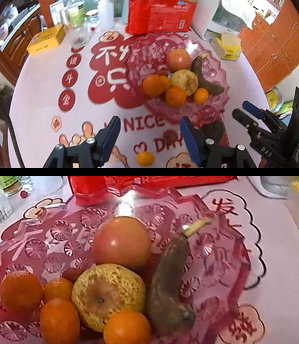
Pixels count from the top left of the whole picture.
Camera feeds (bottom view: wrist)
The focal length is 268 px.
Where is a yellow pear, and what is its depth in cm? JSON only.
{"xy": [109, 294], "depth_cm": 23.9}
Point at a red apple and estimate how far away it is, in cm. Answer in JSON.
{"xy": [121, 246], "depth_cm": 27.8}
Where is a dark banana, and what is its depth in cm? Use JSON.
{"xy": [168, 289], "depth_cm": 24.2}
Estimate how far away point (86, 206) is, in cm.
35.0
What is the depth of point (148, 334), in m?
0.216
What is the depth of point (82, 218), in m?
0.351
